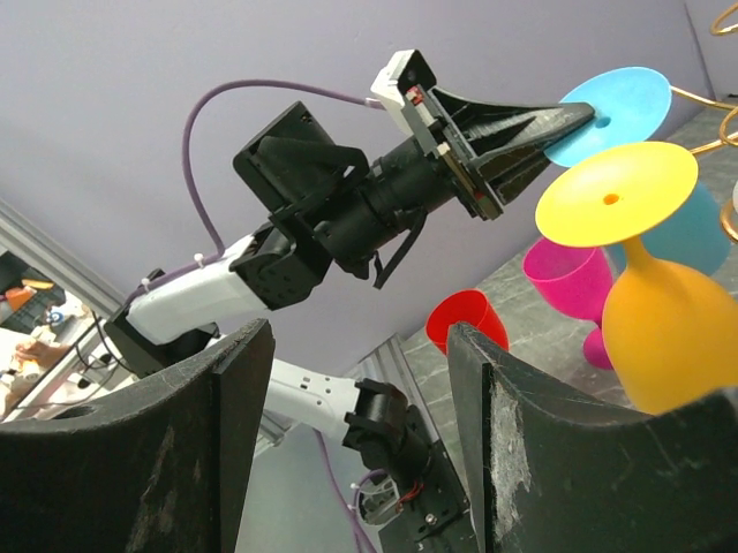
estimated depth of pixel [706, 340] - 243 mm.
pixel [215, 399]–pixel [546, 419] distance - 69 mm.
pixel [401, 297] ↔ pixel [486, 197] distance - 540 mm.
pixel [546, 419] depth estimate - 66 mm.
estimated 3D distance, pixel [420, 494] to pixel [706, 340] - 430 mm.
